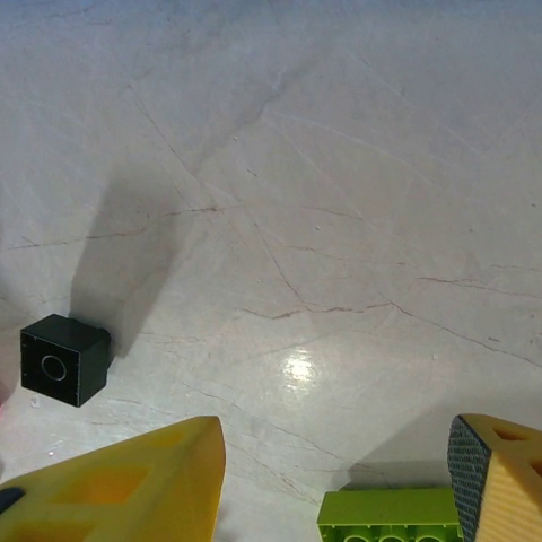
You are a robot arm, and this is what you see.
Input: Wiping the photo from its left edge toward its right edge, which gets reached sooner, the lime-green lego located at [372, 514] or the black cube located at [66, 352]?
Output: The black cube
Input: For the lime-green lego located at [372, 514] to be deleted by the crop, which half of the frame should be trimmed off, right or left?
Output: Right
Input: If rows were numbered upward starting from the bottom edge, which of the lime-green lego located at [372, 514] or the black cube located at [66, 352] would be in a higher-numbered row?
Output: The black cube
